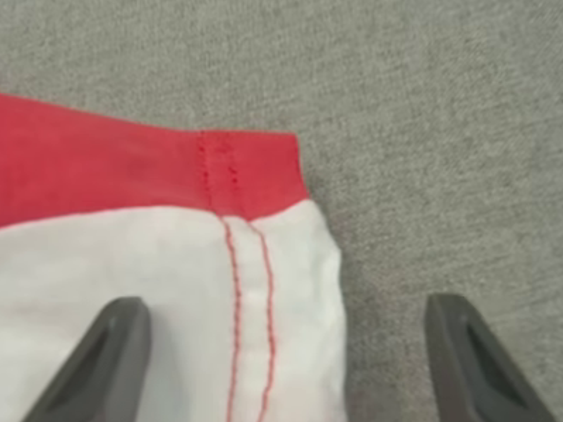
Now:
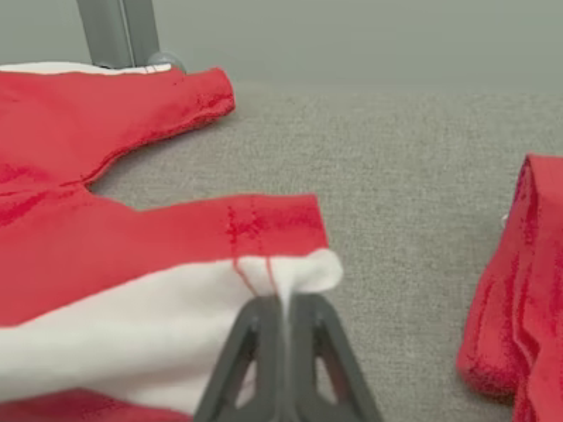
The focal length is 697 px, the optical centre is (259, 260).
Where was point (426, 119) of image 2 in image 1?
out of view
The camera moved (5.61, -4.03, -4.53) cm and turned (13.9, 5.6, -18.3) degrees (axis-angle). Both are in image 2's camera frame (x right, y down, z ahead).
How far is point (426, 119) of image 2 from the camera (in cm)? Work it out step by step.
In image 1: out of view, so can't triangulate
Depth ≈ 34.2 cm
